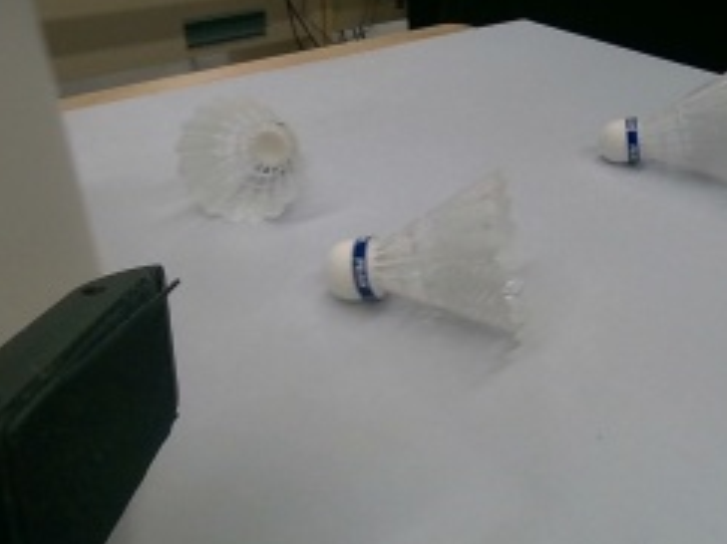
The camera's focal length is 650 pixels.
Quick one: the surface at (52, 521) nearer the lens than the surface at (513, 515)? Yes
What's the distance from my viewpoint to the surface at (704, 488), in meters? 0.194 m
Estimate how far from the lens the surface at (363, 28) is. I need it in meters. 1.746 m
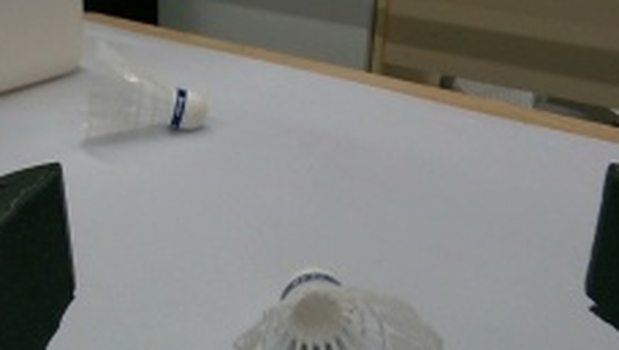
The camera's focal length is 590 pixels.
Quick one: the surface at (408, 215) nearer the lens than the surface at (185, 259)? No
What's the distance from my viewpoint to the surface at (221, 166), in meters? 0.344 m
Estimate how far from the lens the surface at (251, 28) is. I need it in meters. 1.730 m
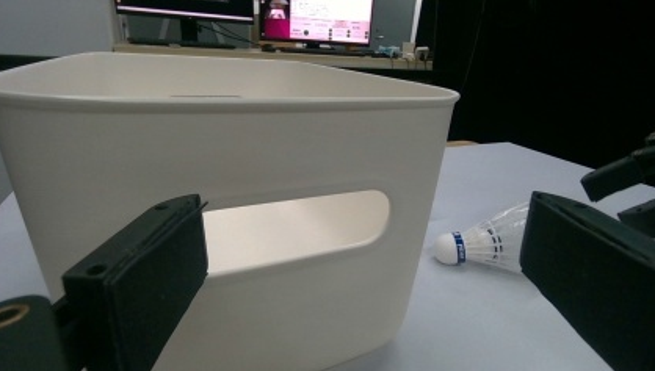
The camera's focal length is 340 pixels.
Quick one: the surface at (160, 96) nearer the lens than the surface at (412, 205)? No
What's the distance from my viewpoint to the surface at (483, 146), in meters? 0.669 m
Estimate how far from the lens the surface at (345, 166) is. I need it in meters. 0.129 m
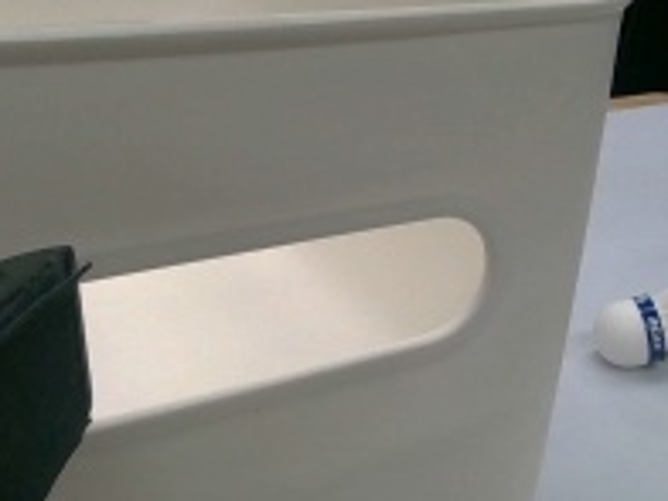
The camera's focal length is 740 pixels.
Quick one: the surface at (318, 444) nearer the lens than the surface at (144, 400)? Yes
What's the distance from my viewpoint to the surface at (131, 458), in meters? 0.127 m
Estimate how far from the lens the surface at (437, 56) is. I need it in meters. 0.119 m
